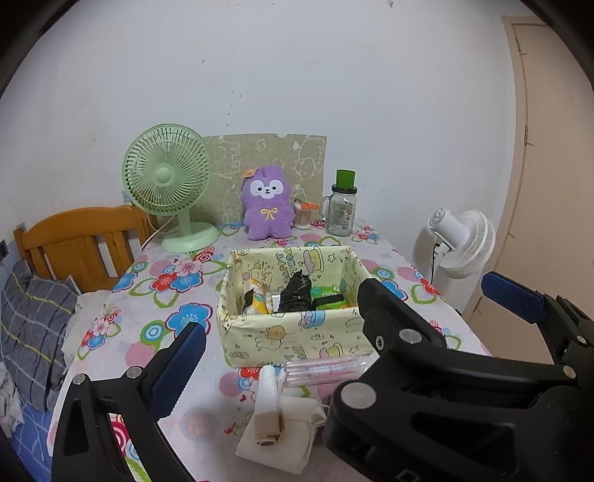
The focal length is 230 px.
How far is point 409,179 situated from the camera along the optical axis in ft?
2.430

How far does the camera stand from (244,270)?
35.6cm

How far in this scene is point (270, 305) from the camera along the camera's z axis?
0.339m

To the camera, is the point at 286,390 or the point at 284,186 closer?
the point at 286,390

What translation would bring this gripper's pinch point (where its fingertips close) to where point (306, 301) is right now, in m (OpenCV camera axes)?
(0.011, 0.027, 0.195)

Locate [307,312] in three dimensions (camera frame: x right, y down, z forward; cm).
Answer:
(0.9, 5.5, 22.8)

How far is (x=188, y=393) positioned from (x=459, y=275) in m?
0.867

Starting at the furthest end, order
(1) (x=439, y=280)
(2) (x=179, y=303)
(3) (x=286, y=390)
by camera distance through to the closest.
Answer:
(1) (x=439, y=280) → (2) (x=179, y=303) → (3) (x=286, y=390)

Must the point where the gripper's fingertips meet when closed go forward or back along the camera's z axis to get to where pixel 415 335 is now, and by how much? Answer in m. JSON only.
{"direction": "back", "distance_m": 0.072}

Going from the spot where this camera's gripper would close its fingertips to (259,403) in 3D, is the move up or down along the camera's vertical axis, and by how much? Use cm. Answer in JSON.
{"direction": "down", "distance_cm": 11.3}

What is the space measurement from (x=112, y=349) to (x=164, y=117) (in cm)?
62.5

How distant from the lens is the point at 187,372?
0.083 meters

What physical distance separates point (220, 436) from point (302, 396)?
10.9 cm

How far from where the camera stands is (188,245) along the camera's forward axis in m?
0.535

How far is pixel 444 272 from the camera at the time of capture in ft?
2.478

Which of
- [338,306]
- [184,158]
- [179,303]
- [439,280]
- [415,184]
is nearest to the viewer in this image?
[338,306]

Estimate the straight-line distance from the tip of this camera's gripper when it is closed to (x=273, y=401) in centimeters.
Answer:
12.8

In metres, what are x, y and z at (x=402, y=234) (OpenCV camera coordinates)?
(0.420, -0.098, 0.854)

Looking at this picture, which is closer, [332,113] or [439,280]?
[332,113]

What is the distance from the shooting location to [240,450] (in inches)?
6.29

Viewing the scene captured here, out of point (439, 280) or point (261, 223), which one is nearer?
point (261, 223)

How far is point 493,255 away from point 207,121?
146.9cm

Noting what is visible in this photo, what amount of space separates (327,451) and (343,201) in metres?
0.560

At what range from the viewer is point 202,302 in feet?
1.232

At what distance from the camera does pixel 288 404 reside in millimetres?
204

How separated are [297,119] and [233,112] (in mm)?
190

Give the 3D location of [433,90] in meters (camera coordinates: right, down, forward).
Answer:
(0.503, -0.634, 0.567)
